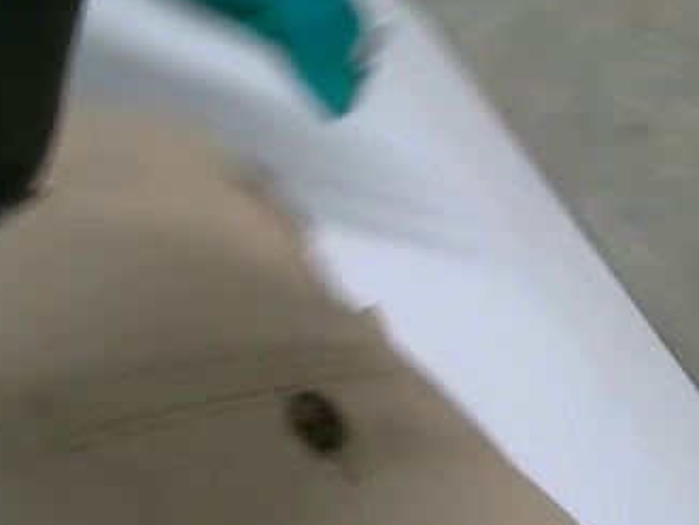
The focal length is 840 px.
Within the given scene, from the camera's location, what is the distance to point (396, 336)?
39.8cm

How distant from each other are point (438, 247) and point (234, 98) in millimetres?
147

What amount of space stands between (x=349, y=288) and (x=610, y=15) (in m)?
0.496

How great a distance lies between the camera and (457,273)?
494mm

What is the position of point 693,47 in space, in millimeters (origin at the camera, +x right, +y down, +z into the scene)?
(302, -188, 691)

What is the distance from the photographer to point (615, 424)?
492mm

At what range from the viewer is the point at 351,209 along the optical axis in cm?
46.1

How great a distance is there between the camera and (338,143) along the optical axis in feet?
1.676

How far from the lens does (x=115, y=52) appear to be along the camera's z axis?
0.415m

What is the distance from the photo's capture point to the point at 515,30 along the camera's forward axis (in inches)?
32.83

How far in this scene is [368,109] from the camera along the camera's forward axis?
1.918ft

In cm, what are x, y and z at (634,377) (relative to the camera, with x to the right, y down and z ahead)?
(19.8, 8.0, 57.2)

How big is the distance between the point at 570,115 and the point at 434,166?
0.792ft

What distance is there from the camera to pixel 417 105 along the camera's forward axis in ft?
2.215

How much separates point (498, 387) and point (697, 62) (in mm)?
419

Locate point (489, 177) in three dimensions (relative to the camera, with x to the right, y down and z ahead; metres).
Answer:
(0.114, -0.069, 0.671)

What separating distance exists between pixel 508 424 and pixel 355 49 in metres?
0.280

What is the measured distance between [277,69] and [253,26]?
34mm
